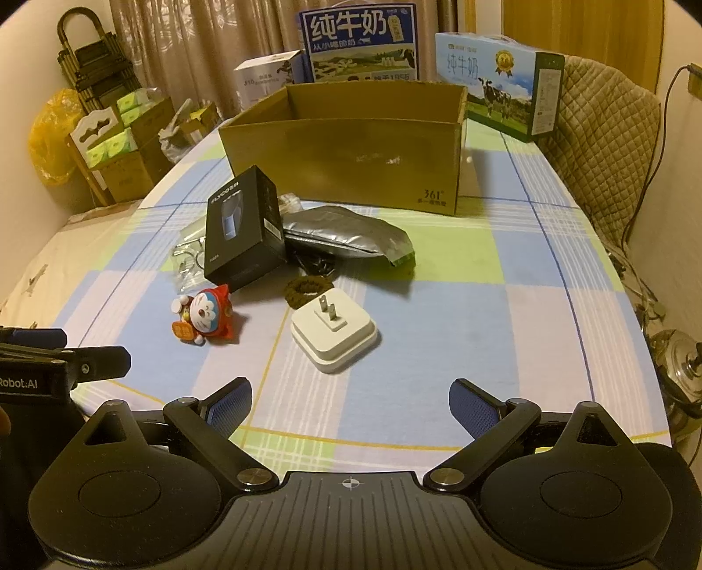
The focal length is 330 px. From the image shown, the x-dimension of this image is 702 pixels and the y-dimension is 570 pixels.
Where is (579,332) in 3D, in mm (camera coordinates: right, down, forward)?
(227, 29, 269)

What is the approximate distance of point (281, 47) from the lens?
3.988 ft

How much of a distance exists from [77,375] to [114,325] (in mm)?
272

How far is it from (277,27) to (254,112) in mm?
1228

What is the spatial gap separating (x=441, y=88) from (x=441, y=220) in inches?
9.89

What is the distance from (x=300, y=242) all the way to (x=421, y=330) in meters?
0.154

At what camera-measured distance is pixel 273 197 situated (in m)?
0.356

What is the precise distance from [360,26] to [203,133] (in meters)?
0.894

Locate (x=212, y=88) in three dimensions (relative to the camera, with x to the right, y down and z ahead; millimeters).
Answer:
(-783, -1208, 1431)

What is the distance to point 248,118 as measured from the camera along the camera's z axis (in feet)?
1.464

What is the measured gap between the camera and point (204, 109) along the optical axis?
1068mm

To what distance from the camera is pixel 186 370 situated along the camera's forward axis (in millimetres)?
293

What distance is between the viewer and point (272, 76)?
1.749ft

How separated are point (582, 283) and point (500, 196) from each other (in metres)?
0.185

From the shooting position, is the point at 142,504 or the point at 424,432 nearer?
the point at 142,504

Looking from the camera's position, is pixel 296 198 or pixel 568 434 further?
pixel 296 198

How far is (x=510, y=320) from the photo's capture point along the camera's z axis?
0.290 meters

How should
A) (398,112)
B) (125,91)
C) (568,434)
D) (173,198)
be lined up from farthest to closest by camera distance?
(125,91) → (173,198) → (398,112) → (568,434)

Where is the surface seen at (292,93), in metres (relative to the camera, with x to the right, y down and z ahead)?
(-0.111, -0.395, 0.521)

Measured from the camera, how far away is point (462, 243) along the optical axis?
1.211 ft

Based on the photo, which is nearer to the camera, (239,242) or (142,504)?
(142,504)

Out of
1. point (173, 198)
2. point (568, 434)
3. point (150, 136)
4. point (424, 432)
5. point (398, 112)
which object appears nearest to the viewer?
point (568, 434)

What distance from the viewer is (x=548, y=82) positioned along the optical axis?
17.64 inches
